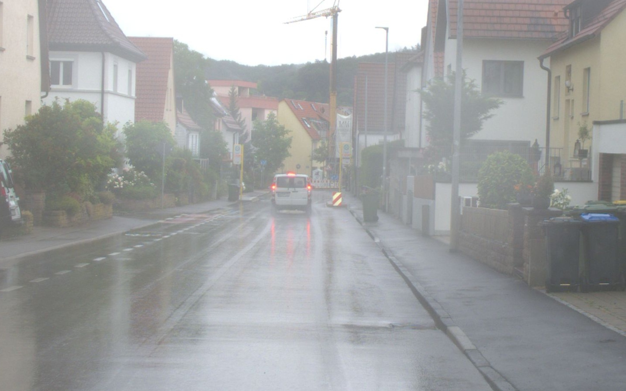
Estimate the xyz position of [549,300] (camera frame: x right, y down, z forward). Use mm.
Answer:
(2808, 1237, 17827)

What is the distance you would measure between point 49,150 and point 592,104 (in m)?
16.1

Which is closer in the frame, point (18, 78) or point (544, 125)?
point (18, 78)

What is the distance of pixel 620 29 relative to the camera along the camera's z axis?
40734mm

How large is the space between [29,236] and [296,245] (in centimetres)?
3400

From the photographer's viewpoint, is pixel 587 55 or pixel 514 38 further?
pixel 514 38

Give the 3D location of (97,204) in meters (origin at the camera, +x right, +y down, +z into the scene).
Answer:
(-6.68, 0.26, 46.07)

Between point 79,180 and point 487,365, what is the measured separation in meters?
32.5

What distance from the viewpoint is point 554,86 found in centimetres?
5539

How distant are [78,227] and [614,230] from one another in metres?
22.9

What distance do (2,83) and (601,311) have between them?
2993cm

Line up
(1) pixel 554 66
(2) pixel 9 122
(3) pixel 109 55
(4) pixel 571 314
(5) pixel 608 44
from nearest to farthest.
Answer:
(4) pixel 571 314, (5) pixel 608 44, (2) pixel 9 122, (1) pixel 554 66, (3) pixel 109 55

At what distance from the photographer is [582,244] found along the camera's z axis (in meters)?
18.8

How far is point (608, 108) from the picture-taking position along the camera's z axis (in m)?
41.6

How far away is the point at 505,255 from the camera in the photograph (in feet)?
81.0

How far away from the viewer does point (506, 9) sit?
182 feet

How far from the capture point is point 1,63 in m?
41.8

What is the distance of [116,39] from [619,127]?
3213cm

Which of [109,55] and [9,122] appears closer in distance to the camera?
[9,122]

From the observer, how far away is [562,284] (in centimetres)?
1881

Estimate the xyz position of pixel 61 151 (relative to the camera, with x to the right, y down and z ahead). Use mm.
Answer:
(-7291, -1264, 43044)

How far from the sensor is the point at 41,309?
42987mm

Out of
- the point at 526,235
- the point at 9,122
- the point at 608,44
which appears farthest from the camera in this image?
the point at 9,122
